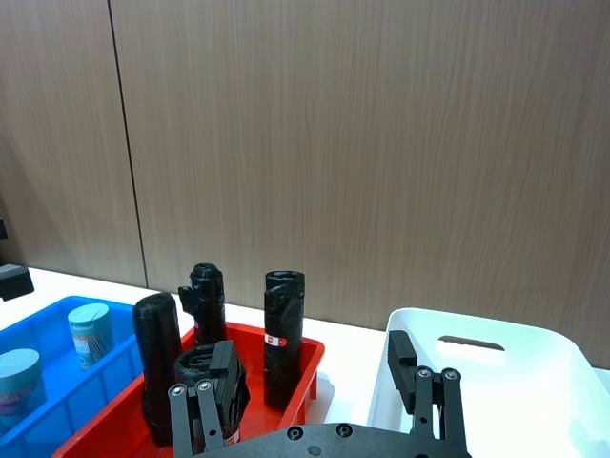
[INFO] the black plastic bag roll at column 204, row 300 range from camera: 44 cm.
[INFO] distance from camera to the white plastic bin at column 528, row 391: 43 cm.
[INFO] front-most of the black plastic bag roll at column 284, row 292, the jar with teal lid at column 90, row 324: The black plastic bag roll.
